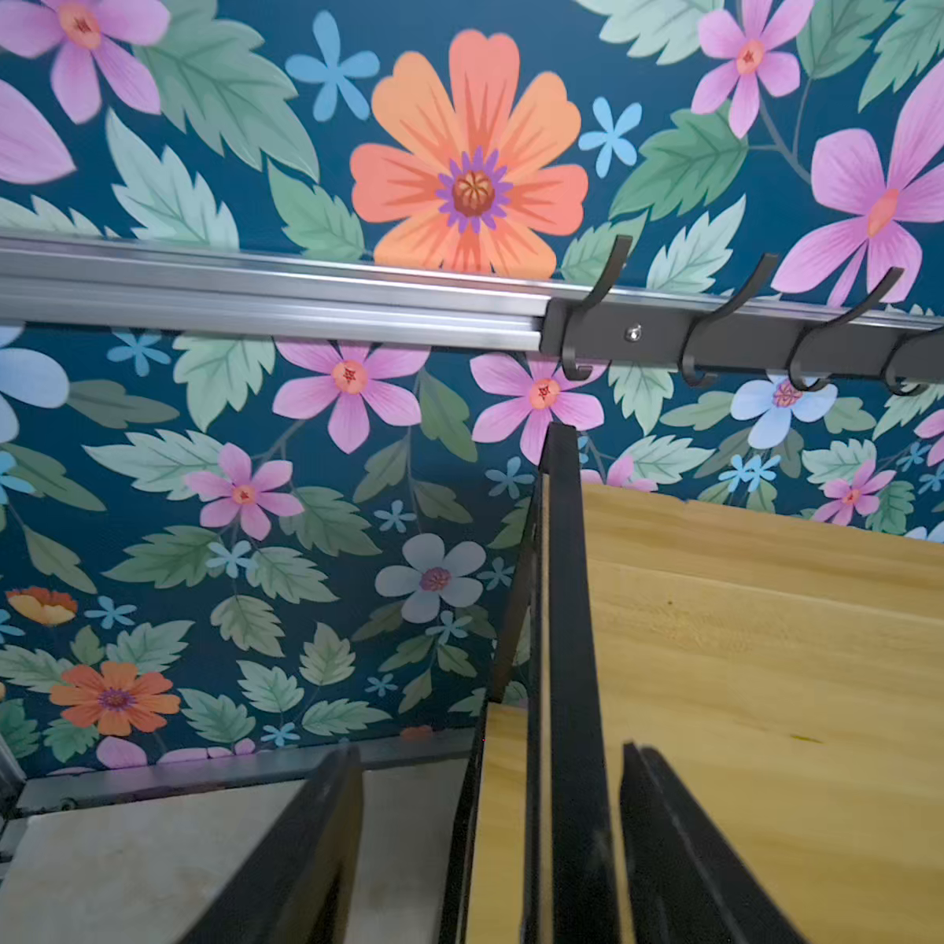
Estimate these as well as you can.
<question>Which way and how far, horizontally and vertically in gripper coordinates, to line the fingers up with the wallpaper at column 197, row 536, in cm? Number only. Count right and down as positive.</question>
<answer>(-20.1, 10.4)</answer>
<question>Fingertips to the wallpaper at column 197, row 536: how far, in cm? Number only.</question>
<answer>32.6</answer>
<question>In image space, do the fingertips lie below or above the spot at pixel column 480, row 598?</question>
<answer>below</answer>
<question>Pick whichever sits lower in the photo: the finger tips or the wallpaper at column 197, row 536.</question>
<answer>the finger tips</answer>
